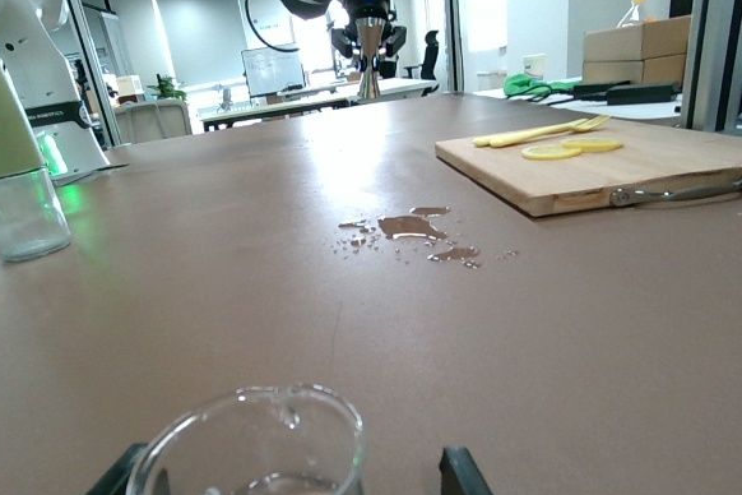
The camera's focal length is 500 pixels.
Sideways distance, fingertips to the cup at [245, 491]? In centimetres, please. left by 2.0
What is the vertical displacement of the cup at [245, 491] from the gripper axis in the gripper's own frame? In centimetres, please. down by 1.1
